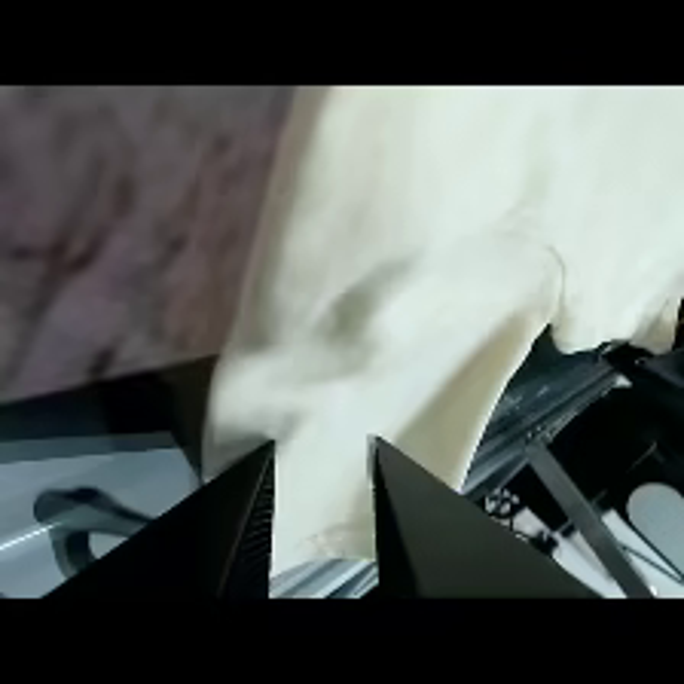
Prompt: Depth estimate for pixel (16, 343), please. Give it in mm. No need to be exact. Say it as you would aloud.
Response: One hundred forty-seven millimetres

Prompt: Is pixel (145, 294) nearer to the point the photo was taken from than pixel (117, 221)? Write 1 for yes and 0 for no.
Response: 0

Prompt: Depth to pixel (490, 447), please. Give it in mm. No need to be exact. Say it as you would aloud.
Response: Five hundred forty millimetres

